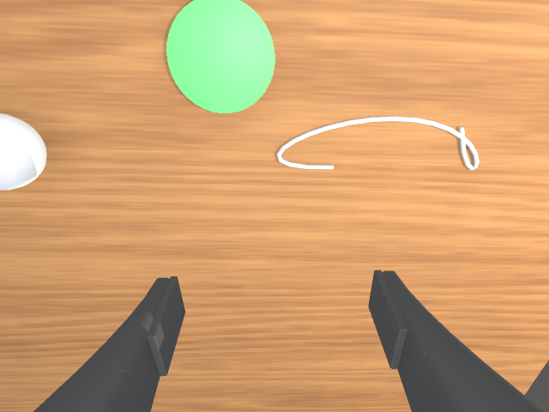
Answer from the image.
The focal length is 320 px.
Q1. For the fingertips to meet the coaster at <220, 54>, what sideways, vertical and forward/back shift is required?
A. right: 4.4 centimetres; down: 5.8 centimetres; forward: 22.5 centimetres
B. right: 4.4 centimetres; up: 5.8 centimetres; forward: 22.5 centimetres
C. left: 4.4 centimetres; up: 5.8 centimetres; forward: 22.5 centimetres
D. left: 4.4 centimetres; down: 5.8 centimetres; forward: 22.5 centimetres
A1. C

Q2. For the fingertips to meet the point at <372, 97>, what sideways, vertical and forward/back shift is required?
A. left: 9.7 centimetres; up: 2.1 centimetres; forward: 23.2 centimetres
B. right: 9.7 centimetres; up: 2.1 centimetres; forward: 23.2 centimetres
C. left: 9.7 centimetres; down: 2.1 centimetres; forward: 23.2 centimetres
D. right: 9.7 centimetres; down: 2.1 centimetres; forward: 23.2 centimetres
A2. B

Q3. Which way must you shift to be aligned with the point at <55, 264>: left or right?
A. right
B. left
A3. B

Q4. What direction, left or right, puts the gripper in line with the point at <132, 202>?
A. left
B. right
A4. A

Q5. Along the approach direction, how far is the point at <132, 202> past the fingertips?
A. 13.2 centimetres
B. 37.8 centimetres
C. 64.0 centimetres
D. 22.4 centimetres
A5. D

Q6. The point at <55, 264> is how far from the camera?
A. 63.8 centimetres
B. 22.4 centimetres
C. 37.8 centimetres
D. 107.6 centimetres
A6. C

